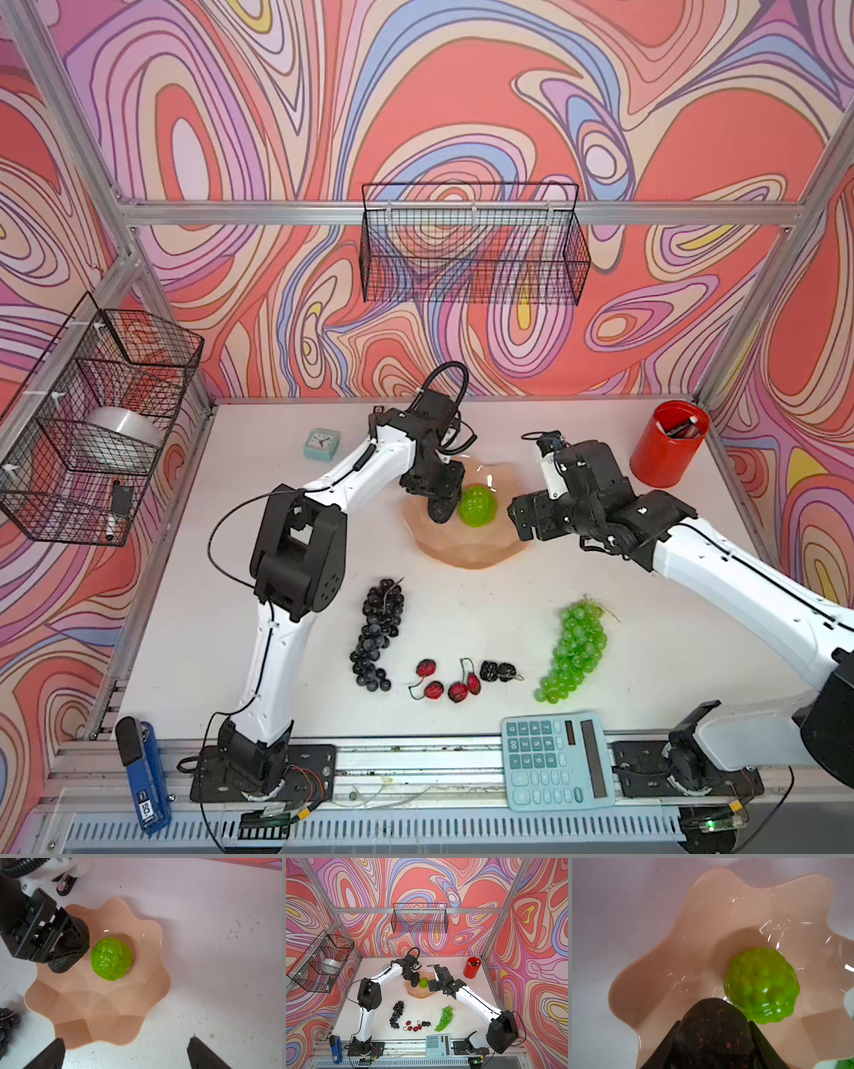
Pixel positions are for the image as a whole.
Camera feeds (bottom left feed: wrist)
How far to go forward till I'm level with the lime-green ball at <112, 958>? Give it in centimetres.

~14.3 cm

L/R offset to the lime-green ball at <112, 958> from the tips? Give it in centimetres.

2.2 cm left

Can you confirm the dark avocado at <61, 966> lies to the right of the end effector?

no

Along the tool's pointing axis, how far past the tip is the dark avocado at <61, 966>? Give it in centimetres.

~14.2 cm

